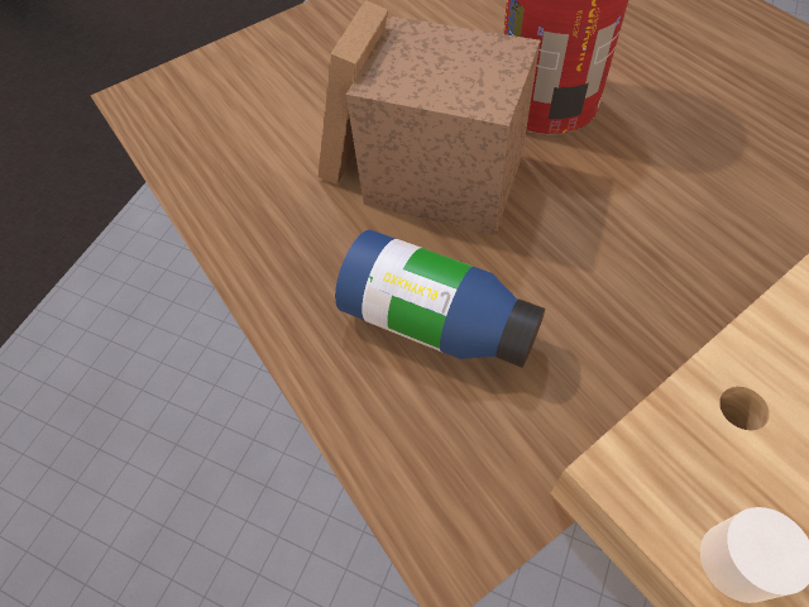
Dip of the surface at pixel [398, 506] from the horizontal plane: 0 degrees
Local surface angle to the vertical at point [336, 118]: 0 degrees
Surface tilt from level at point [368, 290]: 47 degrees
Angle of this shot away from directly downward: 32 degrees
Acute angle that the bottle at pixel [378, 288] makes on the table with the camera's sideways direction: 26 degrees
